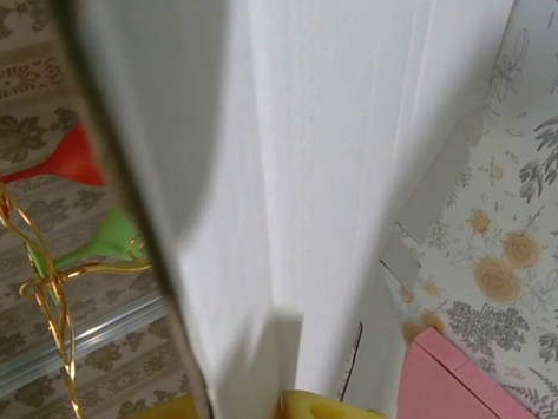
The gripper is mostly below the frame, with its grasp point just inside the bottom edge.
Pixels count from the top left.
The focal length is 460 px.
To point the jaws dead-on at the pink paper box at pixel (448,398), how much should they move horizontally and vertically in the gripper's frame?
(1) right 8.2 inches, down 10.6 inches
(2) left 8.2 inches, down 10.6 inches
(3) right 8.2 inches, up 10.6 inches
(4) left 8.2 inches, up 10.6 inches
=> 1
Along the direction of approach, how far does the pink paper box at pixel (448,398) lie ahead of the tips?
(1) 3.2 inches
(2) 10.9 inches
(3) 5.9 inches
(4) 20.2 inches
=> 2
